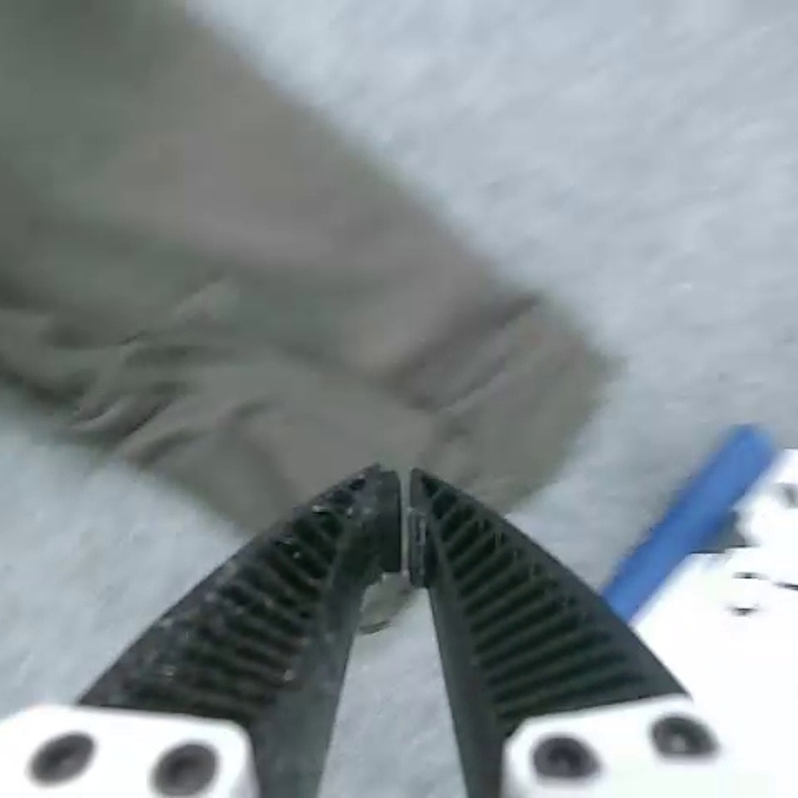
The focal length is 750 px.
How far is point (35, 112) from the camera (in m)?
0.251
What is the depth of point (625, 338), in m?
0.299
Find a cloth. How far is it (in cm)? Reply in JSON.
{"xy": [162, 250], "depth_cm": 26.2}
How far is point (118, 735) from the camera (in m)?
0.074
